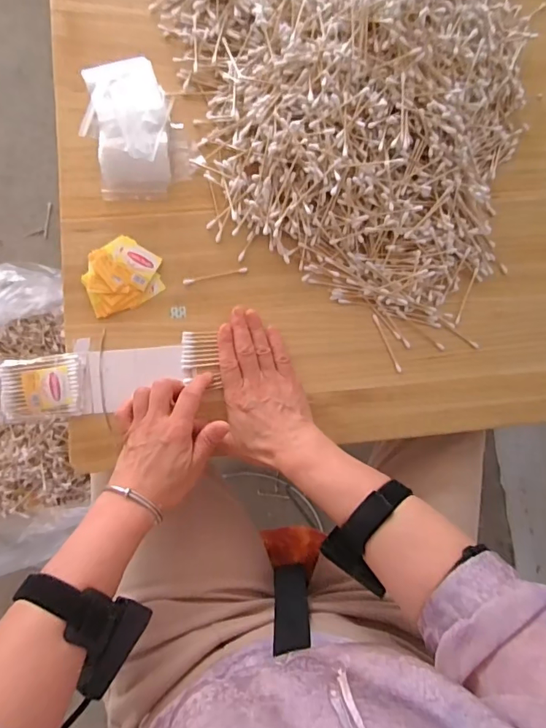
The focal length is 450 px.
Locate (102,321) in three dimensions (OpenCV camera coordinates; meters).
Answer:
(-0.168, -0.043, 0.454)

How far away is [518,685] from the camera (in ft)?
0.850

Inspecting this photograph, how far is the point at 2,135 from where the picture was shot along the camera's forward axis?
2.927 ft

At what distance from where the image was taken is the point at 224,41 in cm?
46.9

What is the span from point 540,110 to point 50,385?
627 mm

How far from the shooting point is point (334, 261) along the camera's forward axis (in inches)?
18.72

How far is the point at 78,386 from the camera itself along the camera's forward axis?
439mm

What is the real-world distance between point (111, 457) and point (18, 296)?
1.466 feet

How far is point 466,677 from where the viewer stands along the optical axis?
290mm

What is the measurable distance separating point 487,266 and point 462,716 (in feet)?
1.327

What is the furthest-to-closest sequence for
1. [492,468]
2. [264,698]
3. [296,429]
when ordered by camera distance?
[492,468]
[296,429]
[264,698]

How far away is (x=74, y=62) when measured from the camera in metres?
0.463

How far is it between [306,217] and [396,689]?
1.288 feet

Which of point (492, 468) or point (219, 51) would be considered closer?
point (219, 51)

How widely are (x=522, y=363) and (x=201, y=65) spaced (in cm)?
47.3

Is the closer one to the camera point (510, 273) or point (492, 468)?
point (510, 273)

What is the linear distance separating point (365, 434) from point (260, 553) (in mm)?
170

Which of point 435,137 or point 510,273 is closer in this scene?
point 435,137

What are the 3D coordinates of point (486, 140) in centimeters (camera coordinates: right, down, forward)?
(24.3, -25.3, 50.0)

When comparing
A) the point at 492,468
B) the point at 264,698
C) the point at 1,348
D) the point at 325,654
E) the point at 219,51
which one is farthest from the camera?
the point at 492,468

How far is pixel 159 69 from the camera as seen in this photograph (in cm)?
47.5

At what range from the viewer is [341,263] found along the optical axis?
47.8 cm

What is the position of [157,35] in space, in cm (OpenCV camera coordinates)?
(-12.4, -35.3, 47.9)
